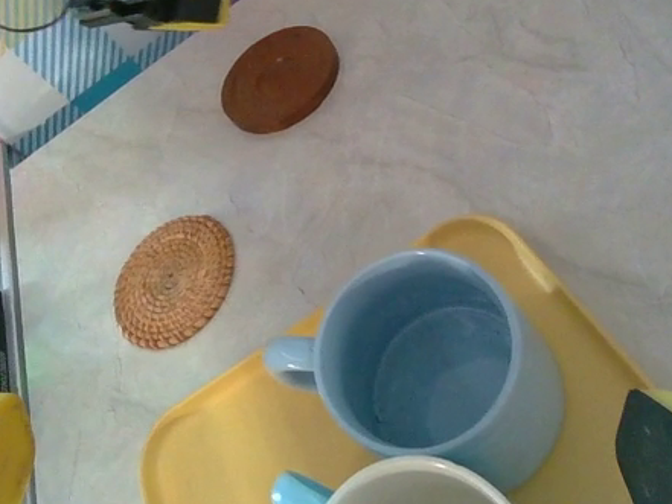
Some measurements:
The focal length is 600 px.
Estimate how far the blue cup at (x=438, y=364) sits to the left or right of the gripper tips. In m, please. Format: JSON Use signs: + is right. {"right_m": 0.064}
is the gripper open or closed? It looks open, with the fingers far apart at the left and right edges.
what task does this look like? Probably moving mugs to or from a tray
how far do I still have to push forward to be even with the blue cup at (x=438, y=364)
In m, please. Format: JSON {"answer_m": 0.184}
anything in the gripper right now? No, nothing held
